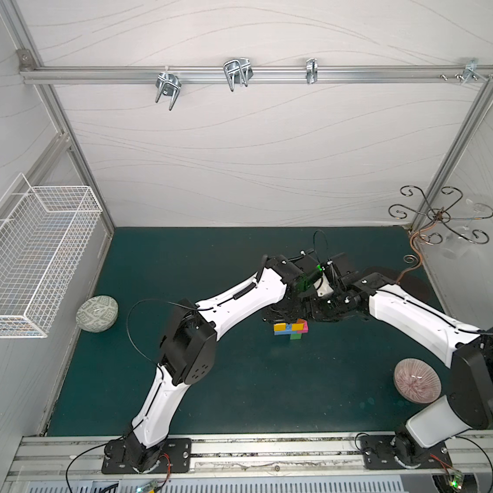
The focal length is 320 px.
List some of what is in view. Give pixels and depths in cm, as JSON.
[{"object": "white slotted cable duct", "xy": [291, 489], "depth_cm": 71.1}, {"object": "green mat", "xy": [370, 374], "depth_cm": 86.5}, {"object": "green patterned round bowl", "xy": [95, 314], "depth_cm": 97.8}, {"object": "pink patterned round bowl", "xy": [413, 377], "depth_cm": 84.7}, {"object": "copper curled hook stand", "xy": [434, 217], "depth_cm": 82.4}]
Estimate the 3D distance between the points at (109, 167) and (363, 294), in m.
0.89
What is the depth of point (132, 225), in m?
1.28
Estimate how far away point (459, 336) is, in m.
0.48
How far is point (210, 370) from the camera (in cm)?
57.6
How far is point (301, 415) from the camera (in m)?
0.81
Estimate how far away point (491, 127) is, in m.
0.90
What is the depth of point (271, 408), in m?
0.82
